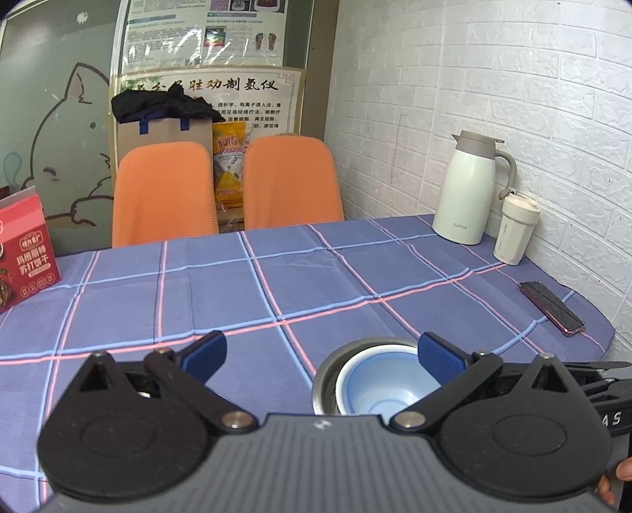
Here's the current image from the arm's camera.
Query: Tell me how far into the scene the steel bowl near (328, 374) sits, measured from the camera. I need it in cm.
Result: 23.9 cm
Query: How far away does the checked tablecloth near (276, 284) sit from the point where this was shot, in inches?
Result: 16.9 in
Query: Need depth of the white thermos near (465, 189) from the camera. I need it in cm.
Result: 58.5 cm
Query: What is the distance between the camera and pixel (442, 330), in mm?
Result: 366 mm
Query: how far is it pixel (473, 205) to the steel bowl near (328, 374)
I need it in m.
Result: 0.530 m
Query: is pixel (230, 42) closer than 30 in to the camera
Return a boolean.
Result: False
